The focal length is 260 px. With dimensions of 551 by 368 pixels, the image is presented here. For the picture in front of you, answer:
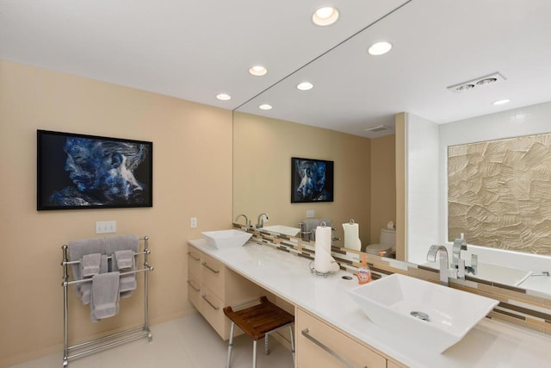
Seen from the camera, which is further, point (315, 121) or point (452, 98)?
point (315, 121)

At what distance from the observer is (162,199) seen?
8.68 feet

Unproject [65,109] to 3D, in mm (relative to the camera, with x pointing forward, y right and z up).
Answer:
(2197, -1779, 628)

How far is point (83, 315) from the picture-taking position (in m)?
2.28

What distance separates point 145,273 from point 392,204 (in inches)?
89.2

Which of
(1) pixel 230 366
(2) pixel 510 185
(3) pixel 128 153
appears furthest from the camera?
(3) pixel 128 153

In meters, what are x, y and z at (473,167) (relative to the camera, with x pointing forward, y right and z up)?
(1.26, 0.96, 0.08)

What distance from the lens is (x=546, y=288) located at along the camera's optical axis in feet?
3.41

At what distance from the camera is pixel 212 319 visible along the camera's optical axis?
2.25m

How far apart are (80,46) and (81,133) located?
0.77 meters

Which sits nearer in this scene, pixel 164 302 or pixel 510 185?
pixel 510 185

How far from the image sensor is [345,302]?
130cm

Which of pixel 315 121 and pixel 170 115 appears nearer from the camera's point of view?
pixel 315 121

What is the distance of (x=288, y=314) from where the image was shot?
1.91 meters

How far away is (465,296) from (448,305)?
83 mm

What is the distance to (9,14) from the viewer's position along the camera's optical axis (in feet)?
4.82

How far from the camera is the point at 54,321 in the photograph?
217 cm

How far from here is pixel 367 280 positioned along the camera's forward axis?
150cm

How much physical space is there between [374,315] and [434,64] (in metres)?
1.33

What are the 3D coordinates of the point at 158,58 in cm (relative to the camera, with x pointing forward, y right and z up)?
(194, -87, 94)

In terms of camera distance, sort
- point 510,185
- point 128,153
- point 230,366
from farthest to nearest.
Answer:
point 128,153
point 230,366
point 510,185

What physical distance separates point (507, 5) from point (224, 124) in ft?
8.28

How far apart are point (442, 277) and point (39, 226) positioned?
9.41ft
